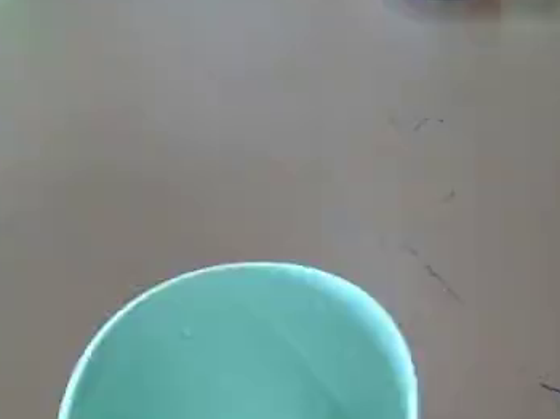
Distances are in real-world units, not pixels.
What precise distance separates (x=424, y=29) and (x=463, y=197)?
0.223 metres

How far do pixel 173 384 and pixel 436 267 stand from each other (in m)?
0.148

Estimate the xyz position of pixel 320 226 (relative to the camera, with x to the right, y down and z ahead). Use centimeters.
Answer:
(1.9, 0.8, 29.2)

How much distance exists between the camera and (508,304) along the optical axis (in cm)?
24.2

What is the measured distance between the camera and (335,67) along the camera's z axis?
435mm

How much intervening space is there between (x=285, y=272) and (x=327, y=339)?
0.018 metres

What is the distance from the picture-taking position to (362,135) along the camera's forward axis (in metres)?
0.358

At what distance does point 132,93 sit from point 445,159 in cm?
21.2

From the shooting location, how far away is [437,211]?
294mm

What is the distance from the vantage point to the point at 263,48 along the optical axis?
0.468 metres

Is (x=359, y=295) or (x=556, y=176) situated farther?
(x=556, y=176)

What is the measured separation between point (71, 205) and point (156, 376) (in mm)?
193

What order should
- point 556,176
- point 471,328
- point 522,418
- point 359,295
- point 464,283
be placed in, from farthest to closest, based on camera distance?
point 556,176 → point 464,283 → point 471,328 → point 522,418 → point 359,295

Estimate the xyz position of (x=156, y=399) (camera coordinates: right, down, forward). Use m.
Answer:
(-0.030, 0.046, 0.146)

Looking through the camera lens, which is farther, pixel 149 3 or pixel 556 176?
pixel 149 3

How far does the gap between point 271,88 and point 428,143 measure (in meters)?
0.117

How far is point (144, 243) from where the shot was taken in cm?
28.8

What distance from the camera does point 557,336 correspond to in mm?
227

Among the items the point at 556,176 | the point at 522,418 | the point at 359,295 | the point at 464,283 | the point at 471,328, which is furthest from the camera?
the point at 556,176

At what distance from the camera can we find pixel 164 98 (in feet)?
1.348

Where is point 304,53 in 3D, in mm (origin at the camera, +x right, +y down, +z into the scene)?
(18, -111, 456)

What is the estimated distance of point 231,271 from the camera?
14.0cm

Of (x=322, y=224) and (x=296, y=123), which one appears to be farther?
(x=296, y=123)
